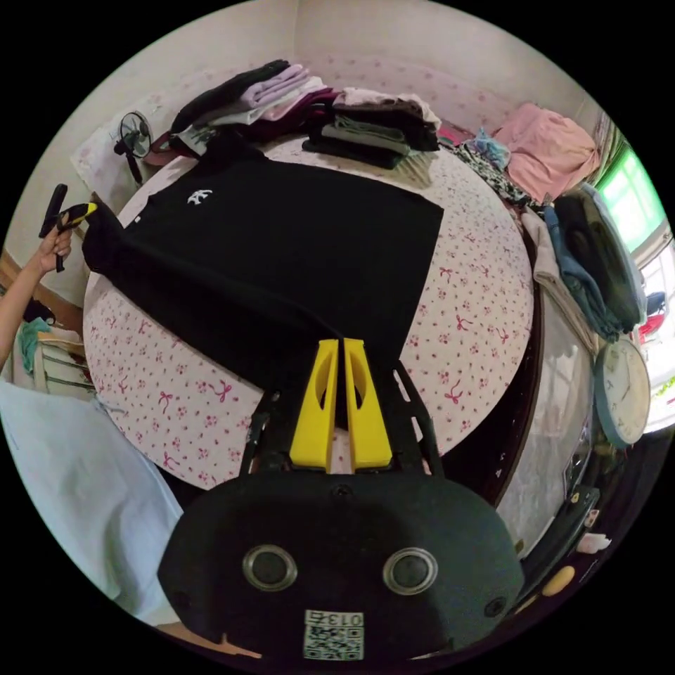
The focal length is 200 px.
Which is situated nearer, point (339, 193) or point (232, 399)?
point (232, 399)

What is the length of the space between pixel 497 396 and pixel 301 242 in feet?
1.28

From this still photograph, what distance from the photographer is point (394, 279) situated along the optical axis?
273 mm

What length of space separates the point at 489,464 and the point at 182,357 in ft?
1.65

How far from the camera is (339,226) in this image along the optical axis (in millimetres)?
295

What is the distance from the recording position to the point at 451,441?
219 mm

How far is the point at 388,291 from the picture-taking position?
0.27 m

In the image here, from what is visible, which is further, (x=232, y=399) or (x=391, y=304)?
(x=391, y=304)

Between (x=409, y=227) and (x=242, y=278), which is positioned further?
(x=409, y=227)

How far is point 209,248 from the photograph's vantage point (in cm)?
27.2

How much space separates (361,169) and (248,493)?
575 mm

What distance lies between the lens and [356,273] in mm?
271

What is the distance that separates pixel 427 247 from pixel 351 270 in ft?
0.50

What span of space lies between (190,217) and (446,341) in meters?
0.54

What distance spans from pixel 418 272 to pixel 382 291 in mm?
75

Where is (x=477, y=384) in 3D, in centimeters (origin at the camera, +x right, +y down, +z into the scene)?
(20.5, 6.3, 24.2)

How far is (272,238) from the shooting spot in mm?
281

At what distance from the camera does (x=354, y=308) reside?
25.6 cm

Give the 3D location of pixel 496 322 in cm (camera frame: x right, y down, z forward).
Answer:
(27.5, -3.3, 27.3)

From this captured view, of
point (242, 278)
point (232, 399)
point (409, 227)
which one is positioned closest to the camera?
point (232, 399)

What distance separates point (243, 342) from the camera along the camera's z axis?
0.756 ft

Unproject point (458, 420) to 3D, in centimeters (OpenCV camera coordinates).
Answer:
(16.5, 10.9, 22.7)

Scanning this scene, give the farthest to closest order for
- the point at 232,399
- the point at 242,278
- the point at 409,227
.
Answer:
the point at 409,227
the point at 242,278
the point at 232,399
